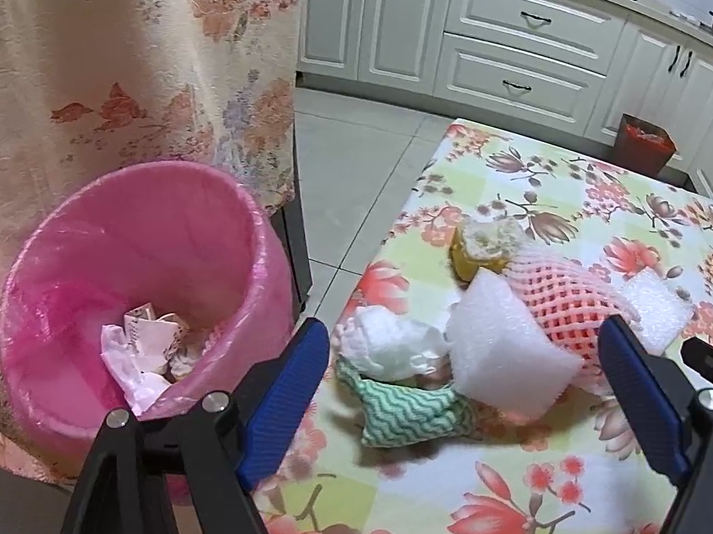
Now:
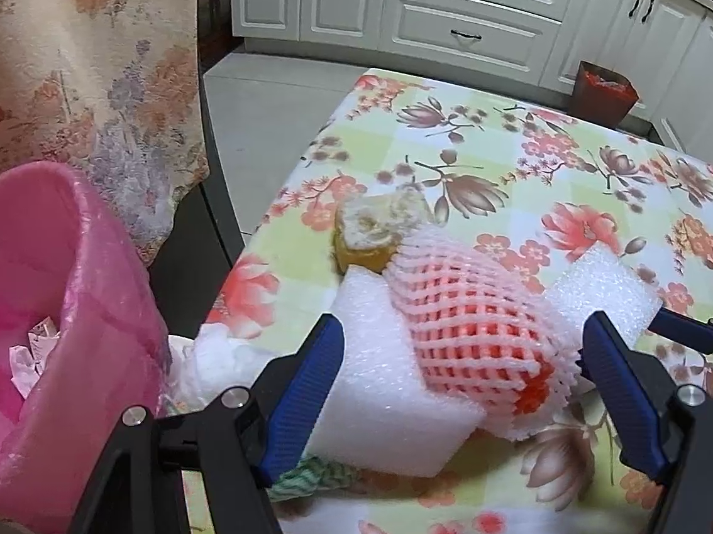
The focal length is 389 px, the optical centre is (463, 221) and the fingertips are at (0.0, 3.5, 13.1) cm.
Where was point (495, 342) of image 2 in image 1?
[596, 323]
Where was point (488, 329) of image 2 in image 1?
[590, 314]
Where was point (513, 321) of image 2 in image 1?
[605, 310]
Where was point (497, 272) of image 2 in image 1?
[588, 276]
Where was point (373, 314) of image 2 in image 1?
[506, 296]
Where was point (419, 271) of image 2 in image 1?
[533, 271]
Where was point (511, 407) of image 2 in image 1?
[598, 369]
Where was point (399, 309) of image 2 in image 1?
[519, 297]
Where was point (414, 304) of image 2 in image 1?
[530, 293]
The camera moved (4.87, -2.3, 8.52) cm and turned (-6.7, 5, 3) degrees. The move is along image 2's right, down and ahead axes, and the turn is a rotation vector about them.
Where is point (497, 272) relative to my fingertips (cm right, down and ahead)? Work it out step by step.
In image 1: (588, 276)
Lens distortion: too large to triangulate
Depth ≈ 18.5 cm
Right of the camera = (x − centre x) × depth / focal length = (497 − 463) × 18.5 / 389 = 1.6 cm
Down from the camera = (y − centre y) × depth / focal length = (272 − 221) × 18.5 / 389 = 2.4 cm
Offset = (right, down, depth) − fingertips = (1.6, 2.4, 18.5) − (0.0, 3.5, 13.1) = (1.6, -1.1, 5.4) cm
Would the fingertips close on that exact spot? no
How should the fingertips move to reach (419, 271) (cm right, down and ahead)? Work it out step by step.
In image 1: (533, 271)
Lens distortion: small
Without the rotation = (533, 271) rotated by (6.7, -5, -3) degrees = (499, 222)
Disparity in x = 499 − 419 = 80 px
Pixels from centre = 499 − 463 = 36 px
Depth = (focal length × move right − pixels from centre × move ahead) / disparity = (389 × 4.87 − 36 × 8.52) / 80 = (1894.43 − 306.72) / 80 = 1587.71 / 80 = 19.8 cm
Right of the camera = (x − centre x) × depth / focal length = (419 − 463) × 19.8 / 389 = -2.2 cm
Down from the camera = (y − centre y) × depth / focal length = (271 − 221) × 19.8 / 389 = 2.5 cm
Offset = (right, down, depth) − fingertips = (-2.2, 2.5, 19.8) − (0.0, 3.5, 13.1) = (-2.2, -1.0, 6.7) cm
Would the fingertips close on that exact spot? no
